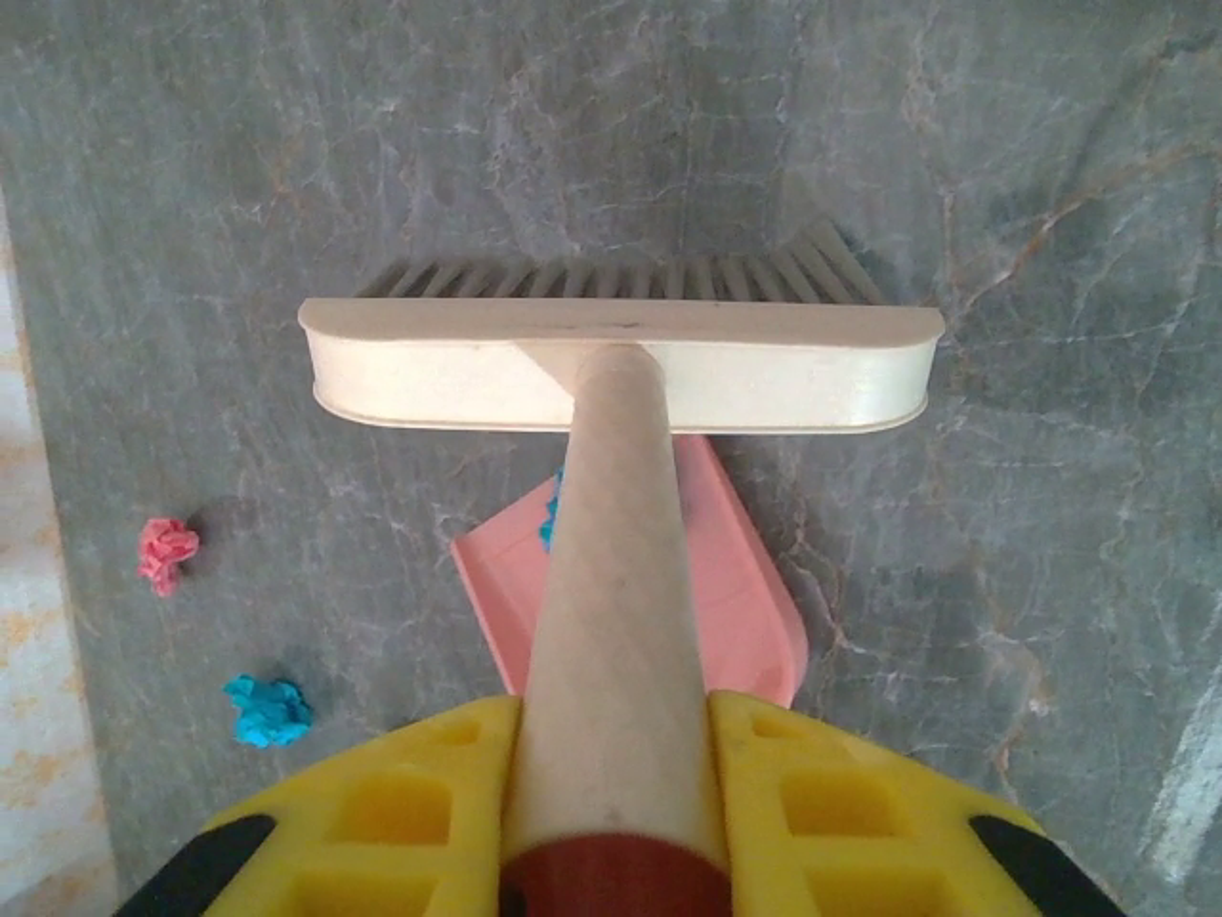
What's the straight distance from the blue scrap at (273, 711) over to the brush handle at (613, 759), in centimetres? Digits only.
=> 43.9
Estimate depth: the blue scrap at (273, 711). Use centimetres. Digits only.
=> 44.1
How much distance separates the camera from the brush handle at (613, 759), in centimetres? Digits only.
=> 7.3
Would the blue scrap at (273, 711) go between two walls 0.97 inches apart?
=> no
